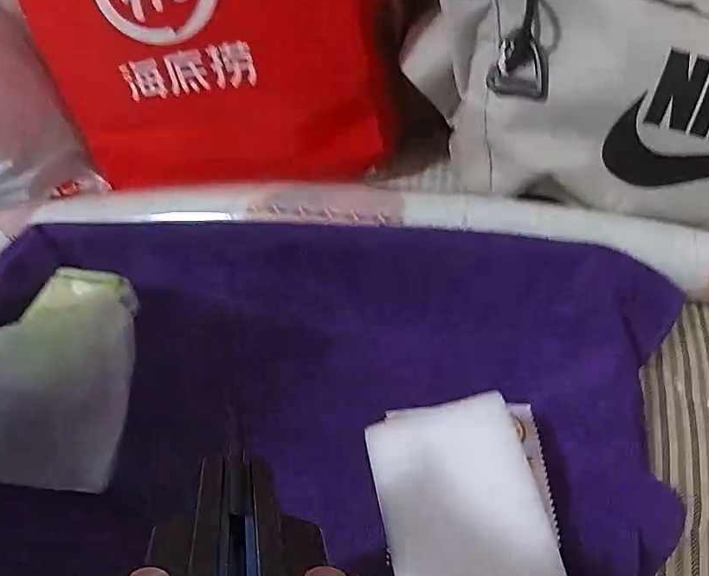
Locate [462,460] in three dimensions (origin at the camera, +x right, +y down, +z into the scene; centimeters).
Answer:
(3.5, 5.2, 15.8)

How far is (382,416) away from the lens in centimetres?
21.5

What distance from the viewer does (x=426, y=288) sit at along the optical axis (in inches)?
9.66

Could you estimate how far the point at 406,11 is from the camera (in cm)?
33.0

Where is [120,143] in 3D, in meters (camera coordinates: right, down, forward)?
(-0.168, -0.112, 0.359)

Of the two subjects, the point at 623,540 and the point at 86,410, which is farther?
the point at 86,410

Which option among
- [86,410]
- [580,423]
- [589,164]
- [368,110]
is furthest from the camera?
[368,110]

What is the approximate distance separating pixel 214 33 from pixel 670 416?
12.29 inches

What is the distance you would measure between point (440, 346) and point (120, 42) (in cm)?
26.7

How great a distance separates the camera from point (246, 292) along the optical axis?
0.885 ft

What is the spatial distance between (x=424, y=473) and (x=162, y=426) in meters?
0.126

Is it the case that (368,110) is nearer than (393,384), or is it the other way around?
(393,384)

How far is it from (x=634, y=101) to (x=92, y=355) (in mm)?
290

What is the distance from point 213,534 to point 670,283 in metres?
0.225

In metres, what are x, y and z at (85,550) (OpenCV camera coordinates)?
(-0.105, 0.106, 0.176)

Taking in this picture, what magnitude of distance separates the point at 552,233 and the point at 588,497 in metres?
0.126

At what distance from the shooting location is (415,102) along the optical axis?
356 mm

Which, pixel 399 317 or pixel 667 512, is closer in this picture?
pixel 667 512

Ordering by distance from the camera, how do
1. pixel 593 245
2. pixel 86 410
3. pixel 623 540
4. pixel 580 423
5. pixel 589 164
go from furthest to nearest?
pixel 589 164, pixel 593 245, pixel 86 410, pixel 580 423, pixel 623 540

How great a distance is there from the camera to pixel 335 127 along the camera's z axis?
0.320 meters

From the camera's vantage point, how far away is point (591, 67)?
0.235 m

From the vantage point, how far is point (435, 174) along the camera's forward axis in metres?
0.354

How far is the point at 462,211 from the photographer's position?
0.258m
